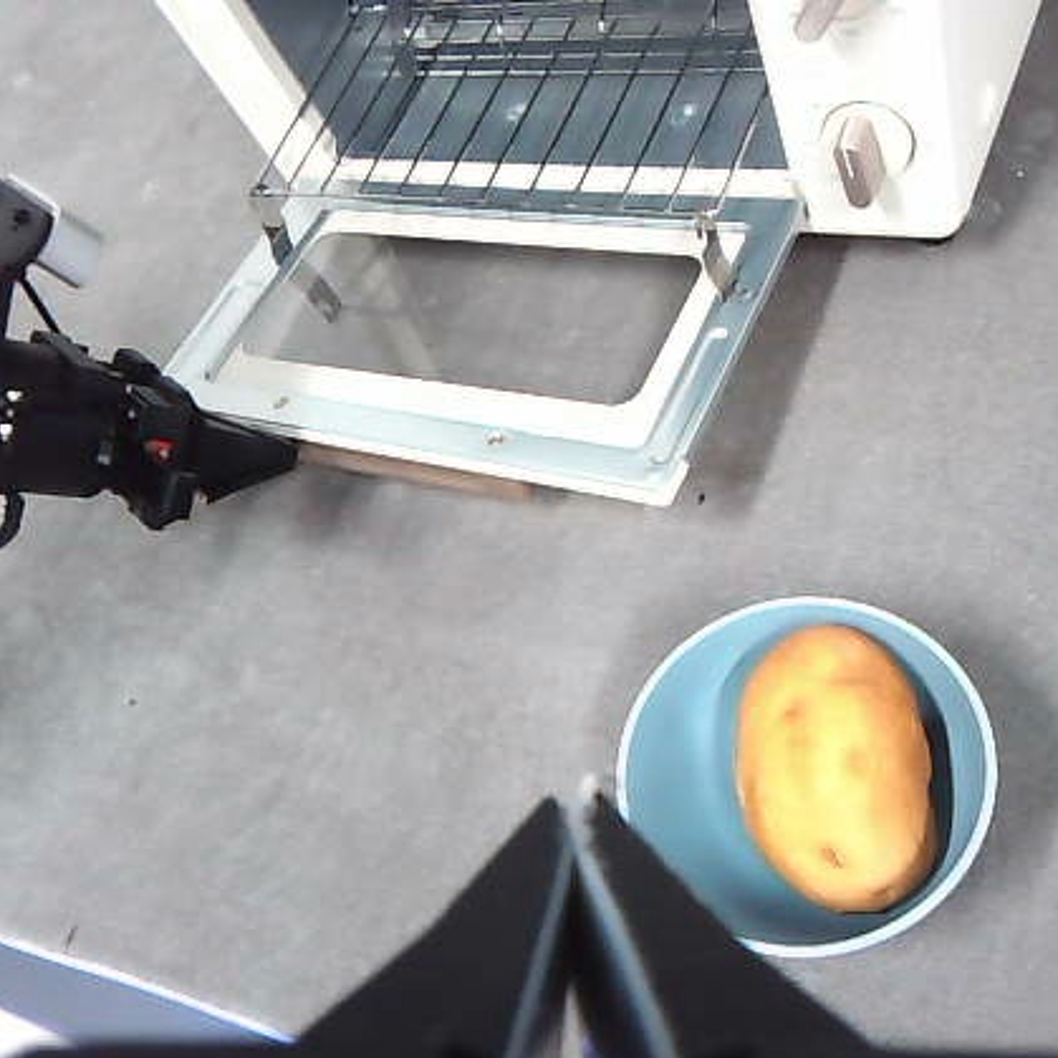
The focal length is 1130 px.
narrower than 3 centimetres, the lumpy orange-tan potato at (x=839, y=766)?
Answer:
no
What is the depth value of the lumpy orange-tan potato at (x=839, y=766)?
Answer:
Depth: 14.1 inches.
